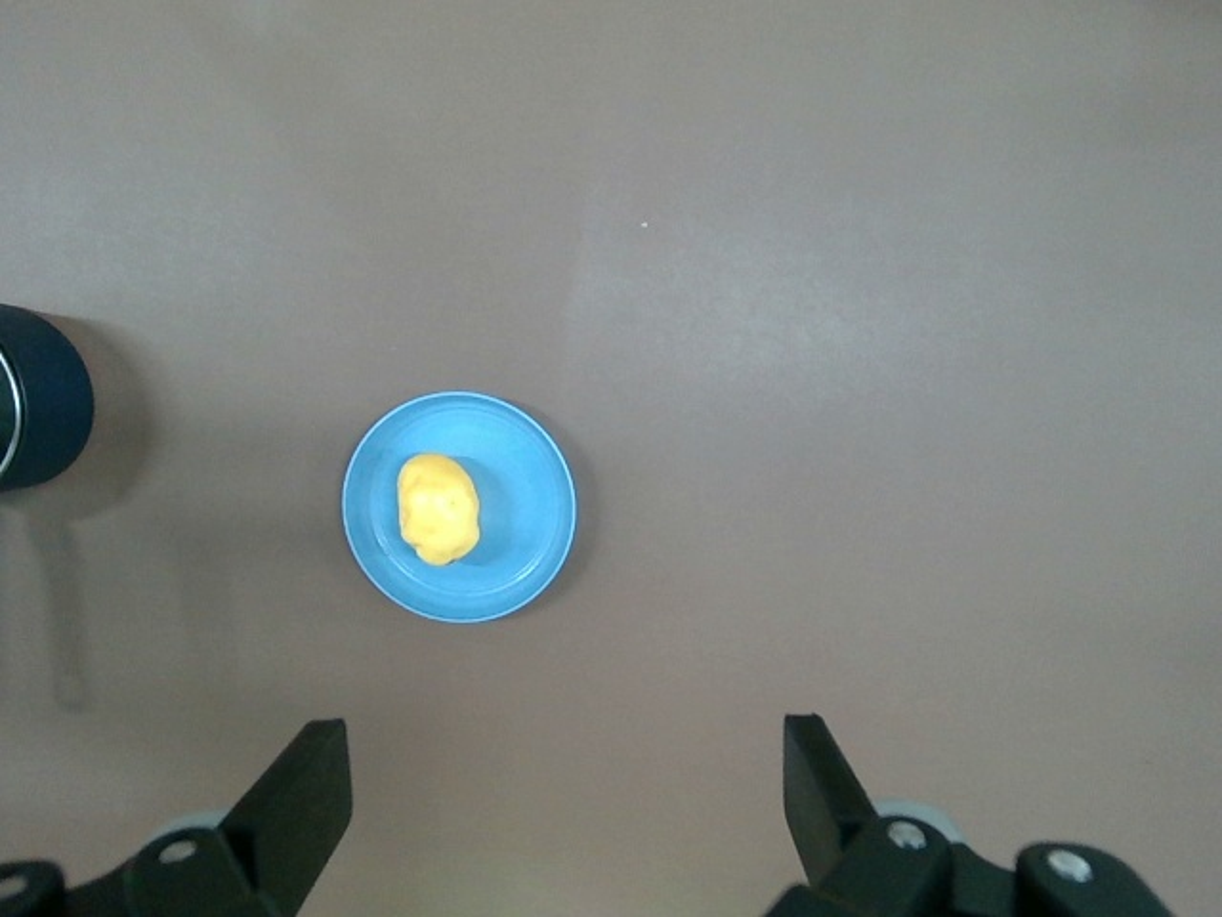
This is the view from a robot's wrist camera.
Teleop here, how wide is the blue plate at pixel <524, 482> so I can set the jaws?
20 centimeters
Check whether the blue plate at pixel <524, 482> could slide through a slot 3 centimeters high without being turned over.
yes
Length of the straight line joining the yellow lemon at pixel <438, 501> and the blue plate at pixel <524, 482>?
8 centimeters
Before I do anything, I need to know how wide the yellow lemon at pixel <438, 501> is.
6 centimeters
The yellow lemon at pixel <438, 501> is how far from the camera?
59 centimeters
